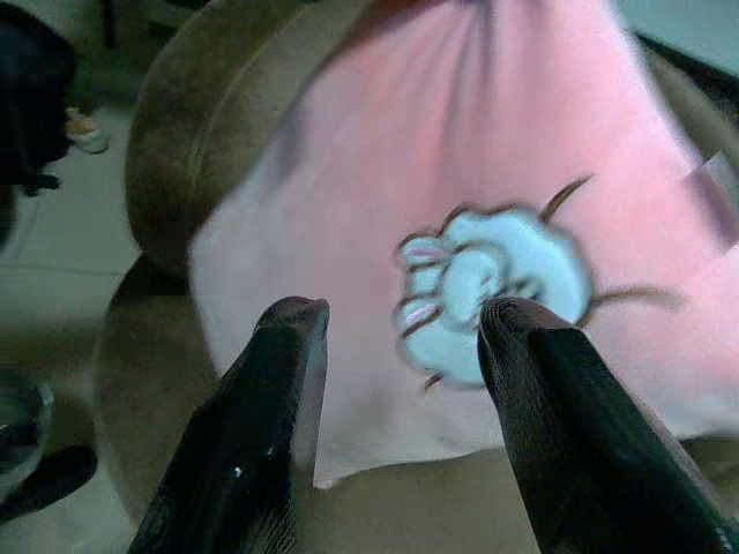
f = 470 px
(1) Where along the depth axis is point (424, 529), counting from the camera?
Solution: 475 mm.
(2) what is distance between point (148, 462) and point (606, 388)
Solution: 489 mm.
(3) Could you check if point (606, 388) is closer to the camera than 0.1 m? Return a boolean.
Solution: True
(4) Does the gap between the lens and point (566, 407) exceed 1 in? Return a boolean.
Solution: True
